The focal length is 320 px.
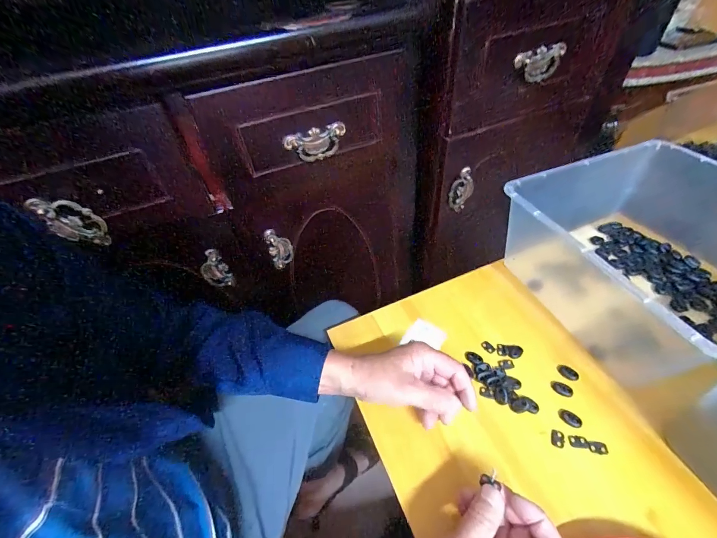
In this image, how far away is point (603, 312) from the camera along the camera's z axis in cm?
46.7

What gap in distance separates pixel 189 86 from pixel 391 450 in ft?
1.547

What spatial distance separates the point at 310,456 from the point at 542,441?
415 mm

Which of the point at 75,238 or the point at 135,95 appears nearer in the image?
the point at 135,95

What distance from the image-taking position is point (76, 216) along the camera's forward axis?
1.325 ft

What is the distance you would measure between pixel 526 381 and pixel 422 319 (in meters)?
0.155

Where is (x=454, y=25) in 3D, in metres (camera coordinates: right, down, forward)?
(0.124, -0.314, 0.415)

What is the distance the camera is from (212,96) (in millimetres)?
383

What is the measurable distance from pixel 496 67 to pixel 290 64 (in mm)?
306

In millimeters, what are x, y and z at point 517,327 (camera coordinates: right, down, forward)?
(223, 83, 452)

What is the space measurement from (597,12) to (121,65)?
0.640 m

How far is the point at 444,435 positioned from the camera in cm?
37.0

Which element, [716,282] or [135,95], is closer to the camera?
[135,95]

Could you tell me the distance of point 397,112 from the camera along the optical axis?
0.466 m

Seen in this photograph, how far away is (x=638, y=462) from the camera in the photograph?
34.1cm

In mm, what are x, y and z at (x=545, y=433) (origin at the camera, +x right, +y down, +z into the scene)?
(216, 189, 371)

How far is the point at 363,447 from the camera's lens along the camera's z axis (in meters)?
0.720

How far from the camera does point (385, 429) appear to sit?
38.0 centimetres

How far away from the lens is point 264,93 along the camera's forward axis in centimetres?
39.6

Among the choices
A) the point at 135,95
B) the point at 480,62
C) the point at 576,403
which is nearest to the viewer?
the point at 135,95

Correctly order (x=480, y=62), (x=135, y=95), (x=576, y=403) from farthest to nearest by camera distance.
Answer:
(x=480, y=62) > (x=576, y=403) > (x=135, y=95)

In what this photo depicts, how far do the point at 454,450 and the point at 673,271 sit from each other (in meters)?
0.450

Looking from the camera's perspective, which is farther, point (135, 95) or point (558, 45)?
point (558, 45)
